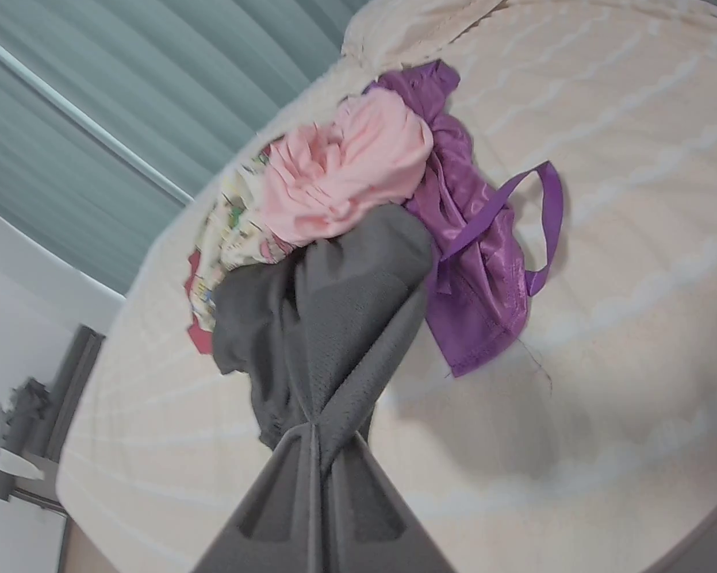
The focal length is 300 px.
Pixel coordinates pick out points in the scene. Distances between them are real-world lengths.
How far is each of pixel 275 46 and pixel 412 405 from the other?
157.4 cm

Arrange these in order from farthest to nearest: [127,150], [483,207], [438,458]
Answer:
[127,150] → [483,207] → [438,458]

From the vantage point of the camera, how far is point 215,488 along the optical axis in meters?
0.262

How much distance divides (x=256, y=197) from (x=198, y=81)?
1.424m

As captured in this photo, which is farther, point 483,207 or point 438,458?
point 483,207

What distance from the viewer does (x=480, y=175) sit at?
0.864 ft

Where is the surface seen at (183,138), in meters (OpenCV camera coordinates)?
(-0.980, -0.852, 1.391)

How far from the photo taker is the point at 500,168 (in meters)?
0.254

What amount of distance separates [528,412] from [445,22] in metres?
0.624

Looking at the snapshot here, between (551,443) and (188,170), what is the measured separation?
6.513ft

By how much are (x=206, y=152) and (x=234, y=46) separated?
634 millimetres

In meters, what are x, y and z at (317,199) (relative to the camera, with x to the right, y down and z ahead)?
(-0.042, -0.092, 0.304)

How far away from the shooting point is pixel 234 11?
0.949m

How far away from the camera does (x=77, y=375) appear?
1755 mm

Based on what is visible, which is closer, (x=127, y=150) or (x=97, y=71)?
(x=97, y=71)

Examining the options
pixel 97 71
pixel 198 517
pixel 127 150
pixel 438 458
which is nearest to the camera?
pixel 438 458

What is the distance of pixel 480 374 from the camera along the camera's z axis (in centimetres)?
18.3

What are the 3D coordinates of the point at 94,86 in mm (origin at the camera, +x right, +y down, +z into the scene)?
(-1415, -1106, 1018)

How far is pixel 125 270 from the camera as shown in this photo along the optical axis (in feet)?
7.152

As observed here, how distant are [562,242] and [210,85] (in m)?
1.667

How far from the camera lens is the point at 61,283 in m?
1.882

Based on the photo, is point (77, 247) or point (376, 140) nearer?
point (376, 140)

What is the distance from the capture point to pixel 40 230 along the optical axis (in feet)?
5.407
